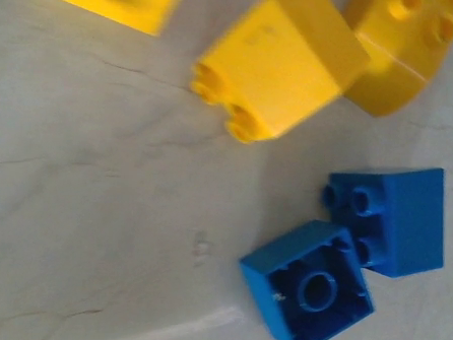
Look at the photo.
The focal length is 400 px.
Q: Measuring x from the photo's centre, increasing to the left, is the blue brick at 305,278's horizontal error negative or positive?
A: negative
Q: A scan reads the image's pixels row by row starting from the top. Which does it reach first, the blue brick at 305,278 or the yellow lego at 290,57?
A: the yellow lego
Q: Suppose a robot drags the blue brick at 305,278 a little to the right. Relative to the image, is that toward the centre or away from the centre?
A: away from the centre
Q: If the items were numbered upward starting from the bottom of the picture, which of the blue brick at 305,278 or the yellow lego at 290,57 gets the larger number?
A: the yellow lego
